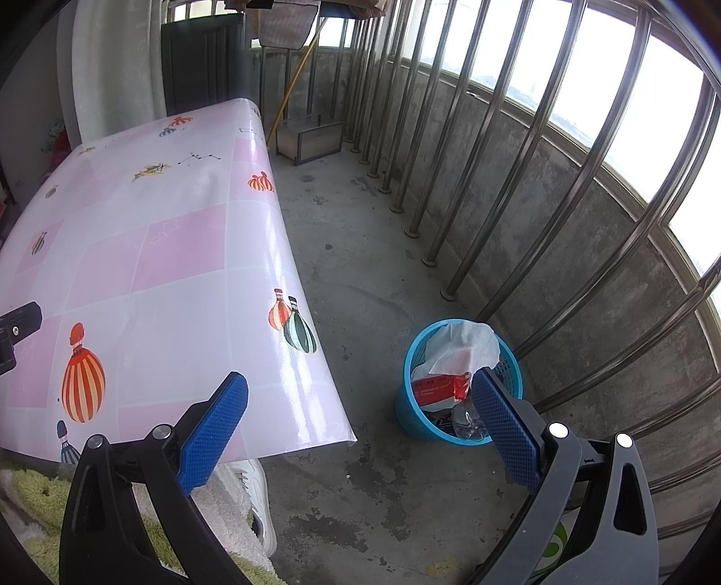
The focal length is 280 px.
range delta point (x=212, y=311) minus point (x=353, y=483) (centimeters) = -32
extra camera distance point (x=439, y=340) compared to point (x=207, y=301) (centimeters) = 33
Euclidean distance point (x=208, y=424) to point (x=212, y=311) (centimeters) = 13
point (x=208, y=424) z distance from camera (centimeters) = 7
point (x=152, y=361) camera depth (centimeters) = 15
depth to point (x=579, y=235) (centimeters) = 49
